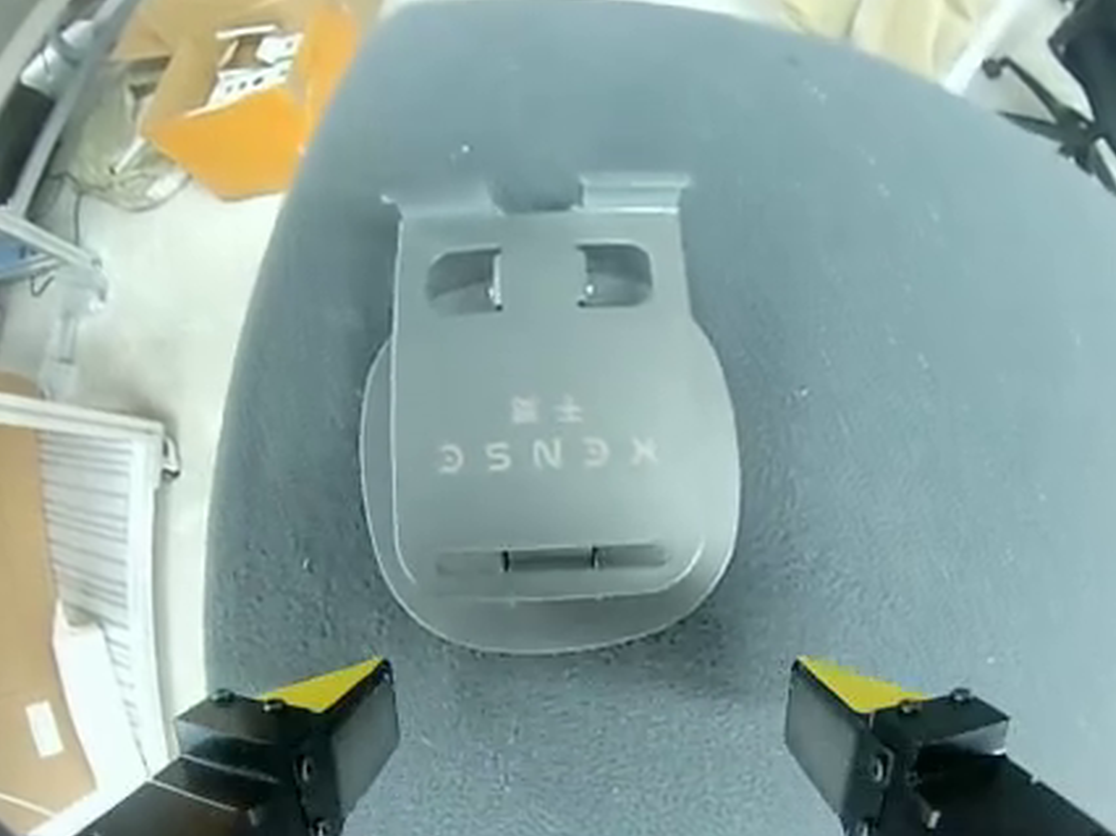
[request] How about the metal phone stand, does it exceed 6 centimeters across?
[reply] Yes
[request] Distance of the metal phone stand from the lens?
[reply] 10.2 centimeters
